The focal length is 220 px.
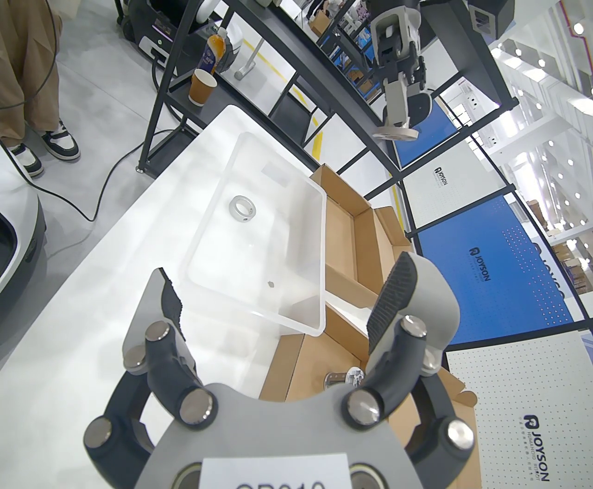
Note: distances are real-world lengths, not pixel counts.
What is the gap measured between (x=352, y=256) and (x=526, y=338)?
188.1cm

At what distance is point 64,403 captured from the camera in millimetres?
182

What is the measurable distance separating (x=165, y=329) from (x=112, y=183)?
1.229 m

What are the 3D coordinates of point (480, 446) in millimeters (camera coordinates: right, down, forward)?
(1151, 1205, 1230)

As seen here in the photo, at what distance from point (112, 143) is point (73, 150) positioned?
7.23 inches

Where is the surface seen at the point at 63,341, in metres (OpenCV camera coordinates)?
(-0.216, 0.090, 0.199)

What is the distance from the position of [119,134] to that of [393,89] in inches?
53.34

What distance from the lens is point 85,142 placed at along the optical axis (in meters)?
0.968

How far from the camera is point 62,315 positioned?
0.206 metres

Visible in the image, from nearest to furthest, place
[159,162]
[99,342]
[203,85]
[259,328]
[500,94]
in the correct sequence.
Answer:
[99,342]
[259,328]
[500,94]
[203,85]
[159,162]

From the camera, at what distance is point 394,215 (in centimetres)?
71.4

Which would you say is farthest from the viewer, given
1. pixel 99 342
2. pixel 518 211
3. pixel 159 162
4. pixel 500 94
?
pixel 518 211

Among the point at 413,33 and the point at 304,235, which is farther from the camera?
the point at 304,235

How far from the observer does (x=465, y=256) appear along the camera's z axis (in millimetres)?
2029

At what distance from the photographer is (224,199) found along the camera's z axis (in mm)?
389

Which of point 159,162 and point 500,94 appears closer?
point 500,94

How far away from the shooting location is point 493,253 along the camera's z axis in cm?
185.8

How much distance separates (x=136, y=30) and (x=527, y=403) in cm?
324.7

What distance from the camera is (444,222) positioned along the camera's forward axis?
2.367 metres

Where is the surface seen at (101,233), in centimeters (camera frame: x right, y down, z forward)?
(-78.5, -5.4, 89.1)

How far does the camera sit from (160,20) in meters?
1.171

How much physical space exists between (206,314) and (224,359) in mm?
62
